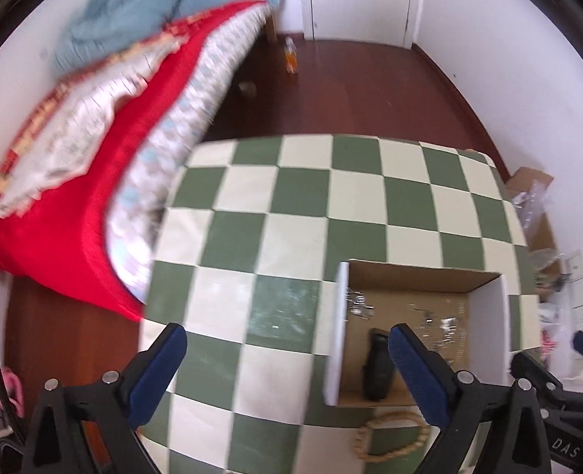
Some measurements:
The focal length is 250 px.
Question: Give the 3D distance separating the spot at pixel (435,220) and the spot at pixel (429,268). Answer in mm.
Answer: 129 millimeters

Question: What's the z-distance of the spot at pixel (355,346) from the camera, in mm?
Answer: 232 millimeters

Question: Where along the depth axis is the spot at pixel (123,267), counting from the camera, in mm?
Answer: 304 millimeters

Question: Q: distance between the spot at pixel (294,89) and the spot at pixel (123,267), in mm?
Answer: 1245 millimeters

